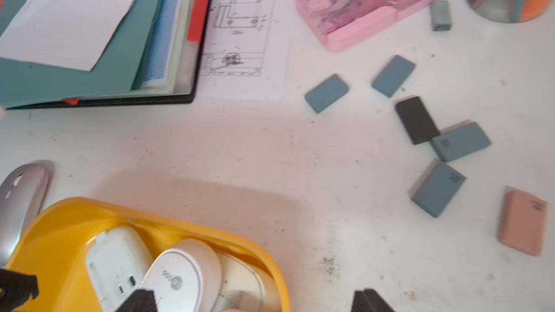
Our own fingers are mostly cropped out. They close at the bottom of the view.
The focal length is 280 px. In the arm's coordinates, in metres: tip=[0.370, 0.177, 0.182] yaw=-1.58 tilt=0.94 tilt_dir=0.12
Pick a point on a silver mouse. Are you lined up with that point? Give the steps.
Silver mouse: at (16, 202)
Going straight down, the gripper lands at: (288, 301)
Offset right in the image ≈ -0.313 m
Offset up in the image ≈ 0.091 m
Image right, in the arm's axes = (cos(yaw), sin(yaw)) = (cos(-1.58), sin(-1.58)) = (-0.009, -1.000)
Image up, in the arm's axes = (-sin(yaw), cos(yaw)) = (1.000, -0.009)
Move = offset right × image right + offset up × image up = -0.313 × (-0.009, -1.000) + 0.091 × (1.000, -0.009) = (0.094, 0.312) m
New position = tip + move = (0.370, 0.177) + (0.094, 0.312) = (0.464, 0.489) m
Distance to move = √(0.094² + 0.312²) = 0.326 m
Lined up (within 0.02 m)? 0.326 ≥ 0.02, so no
